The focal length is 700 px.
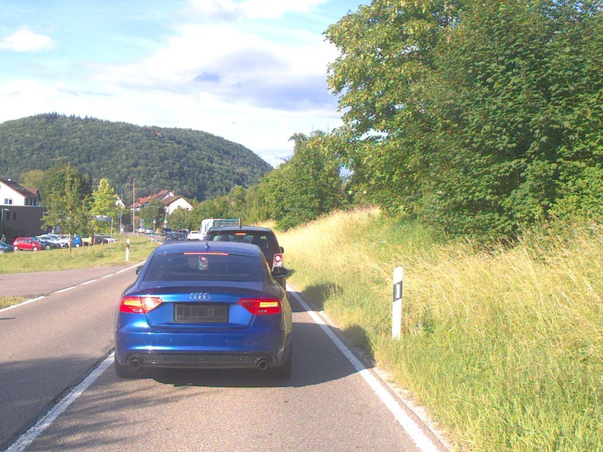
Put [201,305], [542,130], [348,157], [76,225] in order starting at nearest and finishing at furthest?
[201,305], [542,130], [348,157], [76,225]

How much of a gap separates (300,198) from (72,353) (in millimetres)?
48661

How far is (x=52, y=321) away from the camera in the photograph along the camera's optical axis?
11465mm

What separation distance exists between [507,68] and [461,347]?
11.2 metres

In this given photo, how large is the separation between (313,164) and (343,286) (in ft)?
134

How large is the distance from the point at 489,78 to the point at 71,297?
35.7 feet

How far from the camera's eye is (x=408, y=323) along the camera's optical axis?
10.5 meters

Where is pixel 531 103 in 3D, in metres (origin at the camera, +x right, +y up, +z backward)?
(5.10, 2.60, -15.86)

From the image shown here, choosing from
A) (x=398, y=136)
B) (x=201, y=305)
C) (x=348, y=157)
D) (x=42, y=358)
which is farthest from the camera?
(x=348, y=157)

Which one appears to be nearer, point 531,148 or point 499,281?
point 499,281

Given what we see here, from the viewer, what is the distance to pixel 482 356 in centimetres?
792

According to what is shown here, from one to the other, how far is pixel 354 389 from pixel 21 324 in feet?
20.9

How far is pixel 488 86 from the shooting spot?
1727 centimetres

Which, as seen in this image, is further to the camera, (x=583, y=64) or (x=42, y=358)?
(x=583, y=64)

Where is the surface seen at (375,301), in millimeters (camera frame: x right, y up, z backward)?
(1425, -1402, -13646)

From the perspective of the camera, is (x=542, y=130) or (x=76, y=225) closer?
(x=542, y=130)

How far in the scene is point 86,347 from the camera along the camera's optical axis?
8.97m

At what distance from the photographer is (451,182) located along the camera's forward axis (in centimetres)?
1752

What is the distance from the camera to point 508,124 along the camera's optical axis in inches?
673

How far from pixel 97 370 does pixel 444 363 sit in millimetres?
3706

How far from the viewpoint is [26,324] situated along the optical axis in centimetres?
1103

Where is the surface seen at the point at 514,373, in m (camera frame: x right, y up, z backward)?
(2.03, -1.35, -6.81)

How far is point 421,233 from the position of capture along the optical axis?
73.9 feet
